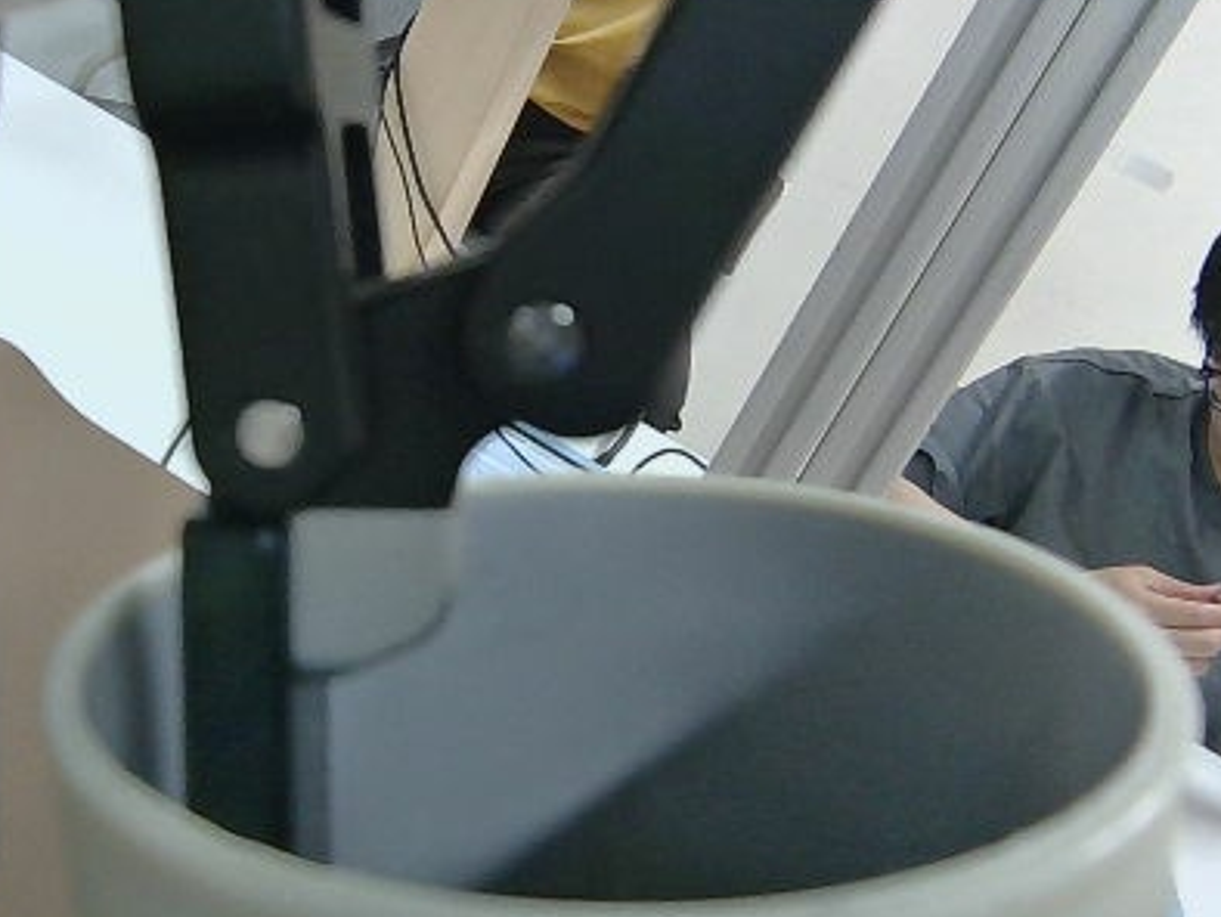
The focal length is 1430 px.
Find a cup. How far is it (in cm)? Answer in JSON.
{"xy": [729, 785], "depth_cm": 14.4}
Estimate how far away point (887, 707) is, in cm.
13.4
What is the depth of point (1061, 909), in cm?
8.7
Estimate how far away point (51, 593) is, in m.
0.558
